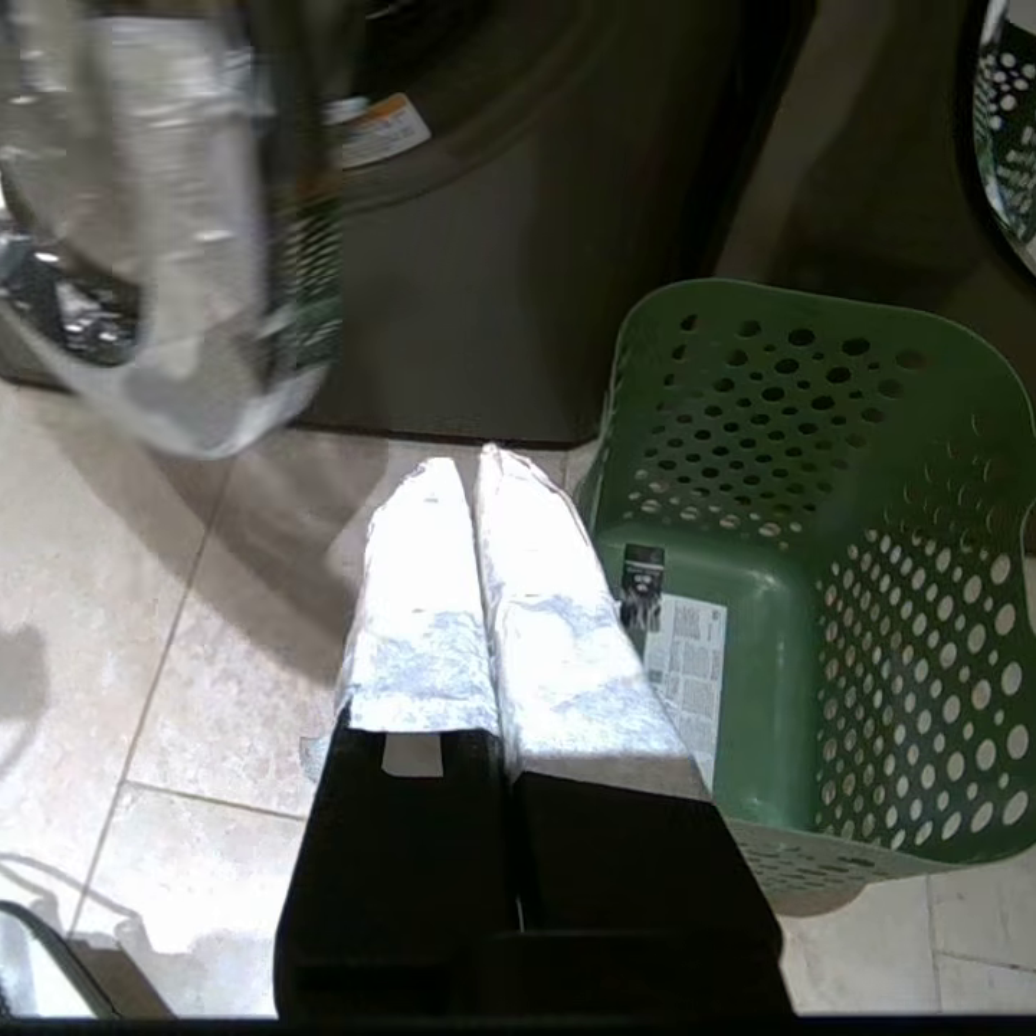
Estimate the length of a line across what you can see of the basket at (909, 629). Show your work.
Physical size ≈ 40.1 cm
Edge pixels: (735, 281), (1021, 852)
Size in pixels = √((1021 - 735)² + (852 - 281)²) = 639 px
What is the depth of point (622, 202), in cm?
69.0
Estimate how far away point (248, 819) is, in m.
0.783
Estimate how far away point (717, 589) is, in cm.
89.6
